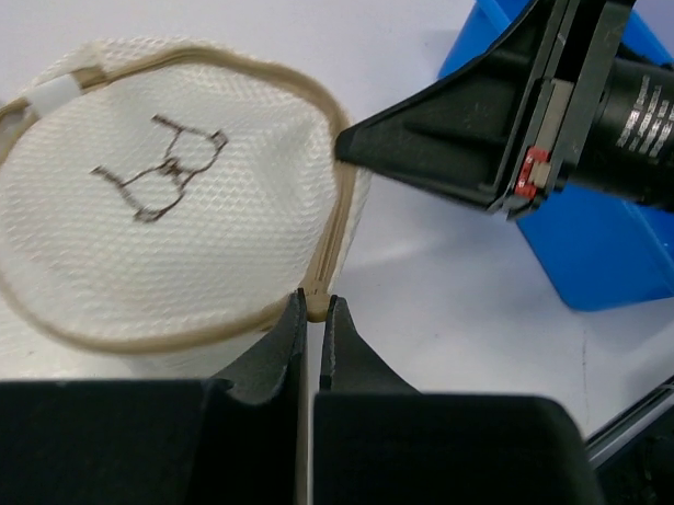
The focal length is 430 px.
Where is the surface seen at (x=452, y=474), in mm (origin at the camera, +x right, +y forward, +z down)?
(8, 29, 15)

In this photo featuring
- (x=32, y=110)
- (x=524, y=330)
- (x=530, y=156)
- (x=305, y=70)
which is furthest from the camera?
(x=305, y=70)

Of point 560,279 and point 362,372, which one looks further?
point 560,279

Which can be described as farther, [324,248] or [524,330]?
[524,330]

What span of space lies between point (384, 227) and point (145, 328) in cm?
27.9

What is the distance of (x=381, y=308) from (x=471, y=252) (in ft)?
0.432

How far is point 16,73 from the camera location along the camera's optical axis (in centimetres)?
33.2

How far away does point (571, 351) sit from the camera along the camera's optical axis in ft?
1.431

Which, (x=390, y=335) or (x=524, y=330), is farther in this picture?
(x=524, y=330)

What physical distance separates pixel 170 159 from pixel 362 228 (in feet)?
0.753

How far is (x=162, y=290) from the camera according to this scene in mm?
168

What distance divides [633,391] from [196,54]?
514 millimetres

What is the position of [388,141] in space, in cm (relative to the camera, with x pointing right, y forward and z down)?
(2.5, 20.5, -5.3)

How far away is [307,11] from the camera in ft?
1.658

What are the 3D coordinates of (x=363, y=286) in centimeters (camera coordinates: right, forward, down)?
(2.3, 37.3, 2.9)

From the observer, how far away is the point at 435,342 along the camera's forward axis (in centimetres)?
37.7

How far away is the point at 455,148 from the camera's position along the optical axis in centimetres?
19.8

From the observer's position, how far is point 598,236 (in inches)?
15.44

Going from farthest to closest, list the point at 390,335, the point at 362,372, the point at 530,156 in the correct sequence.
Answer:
1. the point at 390,335
2. the point at 530,156
3. the point at 362,372

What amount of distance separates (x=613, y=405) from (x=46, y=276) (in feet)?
1.617

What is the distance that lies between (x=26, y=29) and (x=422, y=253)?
0.391m

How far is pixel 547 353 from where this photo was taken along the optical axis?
422 millimetres

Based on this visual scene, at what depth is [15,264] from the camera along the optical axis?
16.4 cm
